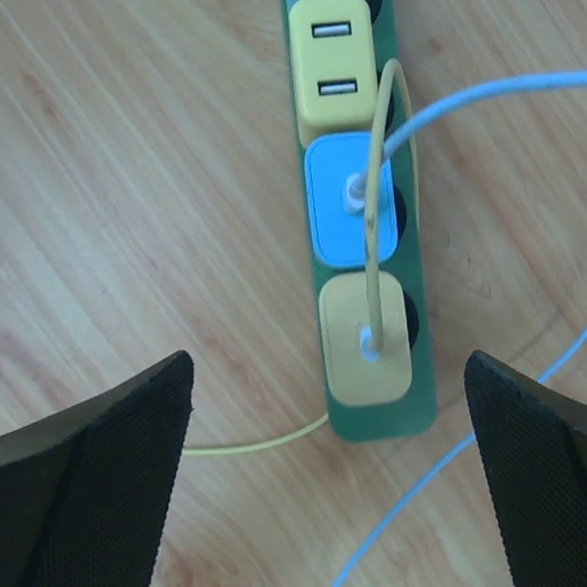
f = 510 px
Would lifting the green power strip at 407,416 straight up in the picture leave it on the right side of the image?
Yes.
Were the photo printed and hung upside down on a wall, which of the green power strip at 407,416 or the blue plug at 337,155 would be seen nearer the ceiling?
The green power strip.
